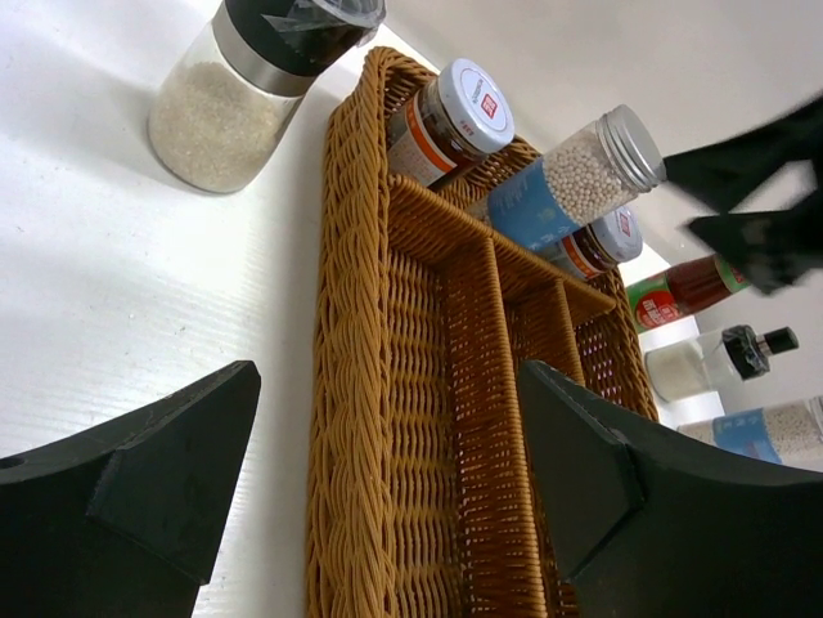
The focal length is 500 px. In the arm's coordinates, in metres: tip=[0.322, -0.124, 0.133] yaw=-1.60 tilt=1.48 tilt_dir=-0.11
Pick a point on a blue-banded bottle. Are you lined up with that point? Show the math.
Blue-banded bottle: at (572, 180)
Going straight down, the gripper lands at: (218, 459)
Gap right in the image ≈ 0.151 m
Gap up in the image ≈ 0.184 m
Image right, in the arm's axes = (cos(yaw), sin(yaw)) = (cos(-1.60), sin(-1.60)) = (-0.029, -1.000)
Image up, in the arm's axes = (-sin(yaw), cos(yaw)) = (1.000, -0.029)
Move = gap right × image right + gap up × image up = 0.151 × (-0.029, -1.000) + 0.184 × (1.000, -0.029) = (0.180, -0.156) m
Goal = tip + move = (0.322, -0.124) + (0.180, -0.156) = (0.502, -0.280) m
Distance to move = √(0.180² + (-0.156)²) = 0.238 m
Lined up (within 0.02 m)? 0.238 ≥ 0.02, so no
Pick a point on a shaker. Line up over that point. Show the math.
Shaker: at (219, 97)
Going straight down, the gripper lands at: (218, 459)
Gap right in the image ≈ -0.057 m
Gap up in the image ≈ 0.141 m
Image right, in the arm's axes = (cos(yaw), sin(yaw)) = (cos(-1.60), sin(-1.60)) = (-0.029, -1.000)
Image up, in the arm's axes = (-sin(yaw), cos(yaw)) = (1.000, -0.029)
Move = gap right × image right + gap up × image up = -0.057 × (-0.029, -1.000) + 0.141 × (1.000, -0.029) = (0.143, 0.053) m
Goal = tip + move = (0.322, -0.124) + (0.143, 0.053) = (0.465, -0.071) m
Distance to move = √(0.143² + 0.053²) = 0.153 m
Lined up before the move (within 0.02 m)? 0.153 ≥ 0.02, so no
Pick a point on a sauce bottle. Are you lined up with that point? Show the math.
Sauce bottle: at (675, 294)
Going straight down, the gripper lands at: (218, 459)
Gap right in the image ≈ 0.383 m
Gap up in the image ≈ 0.216 m
Image right, in the arm's axes = (cos(yaw), sin(yaw)) = (cos(-1.60), sin(-1.60)) = (-0.029, -1.000)
Image up, in the arm's axes = (-sin(yaw), cos(yaw)) = (1.000, -0.029)
Move = gap right × image right + gap up × image up = 0.383 × (-0.029, -1.000) + 0.216 × (1.000, -0.029) = (0.205, -0.389) m
Goal = tip + move = (0.322, -0.124) + (0.205, -0.389) = (0.527, -0.513) m
Distance to move = √(0.205² + (-0.389)²) = 0.440 m
Lined up (within 0.02 m)? 0.440 ≥ 0.02, so no
